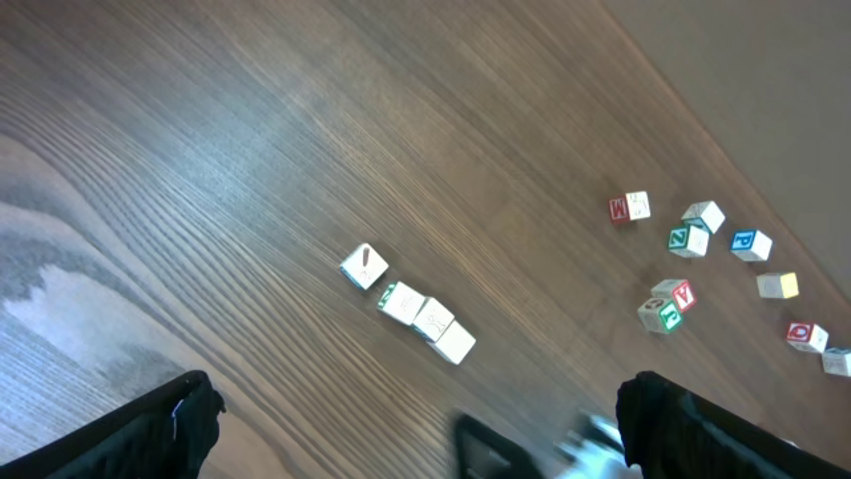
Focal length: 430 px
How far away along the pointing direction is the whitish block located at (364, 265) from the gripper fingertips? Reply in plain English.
In the gripper's forward direction, the gap from the tips to the whitish block located at (364, 265) measures 26.3 centimetres.
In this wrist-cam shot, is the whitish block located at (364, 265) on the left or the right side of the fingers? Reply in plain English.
In this image, the whitish block located at (364, 265) sits on the gripper's left.
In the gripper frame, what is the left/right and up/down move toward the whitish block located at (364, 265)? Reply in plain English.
The in-plane displacement from the gripper axis to the whitish block located at (364, 265) amounts to 5.4 centimetres to the left and 11.6 centimetres down.
